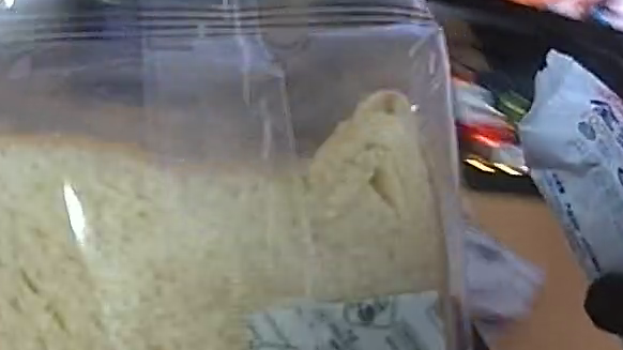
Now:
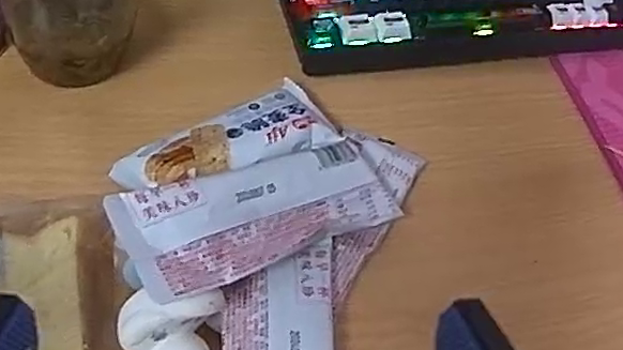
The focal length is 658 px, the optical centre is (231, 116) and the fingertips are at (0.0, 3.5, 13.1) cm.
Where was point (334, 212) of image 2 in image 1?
[475, 294]
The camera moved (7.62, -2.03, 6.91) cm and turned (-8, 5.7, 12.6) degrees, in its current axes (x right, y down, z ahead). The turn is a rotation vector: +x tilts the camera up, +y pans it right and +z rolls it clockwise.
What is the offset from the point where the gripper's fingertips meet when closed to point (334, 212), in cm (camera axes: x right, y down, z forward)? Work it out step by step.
Match in image 1: (475, 294)
Lens distortion: too large to triangulate
Depth ≈ 30.6 cm
Right of the camera = (x - centre x) × depth / focal length = (334 - 231) × 30.6 / 658 = 4.8 cm
Down from the camera = (y - centre y) × depth / focal length = (212 - 116) × 30.6 / 658 = 4.5 cm
From the fingertips = (right, down, depth) - fingertips = (4.8, 4.5, 30.6) - (0.0, 3.5, 13.1) = (4.8, 1.0, 17.5) cm
Is that point where the fingertips would close? no
